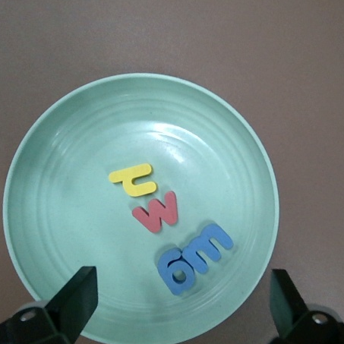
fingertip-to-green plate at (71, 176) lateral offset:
9.3 centimetres left
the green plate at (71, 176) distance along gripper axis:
7.1 centimetres
